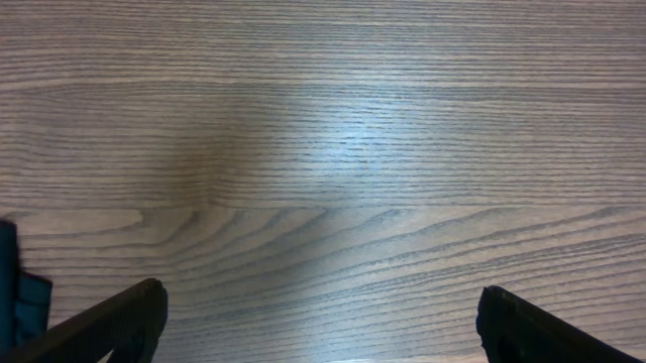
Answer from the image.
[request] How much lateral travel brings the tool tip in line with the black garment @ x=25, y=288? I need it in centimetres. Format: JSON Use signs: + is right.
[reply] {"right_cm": -20.3}
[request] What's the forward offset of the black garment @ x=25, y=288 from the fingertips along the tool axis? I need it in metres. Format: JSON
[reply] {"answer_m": 0.095}
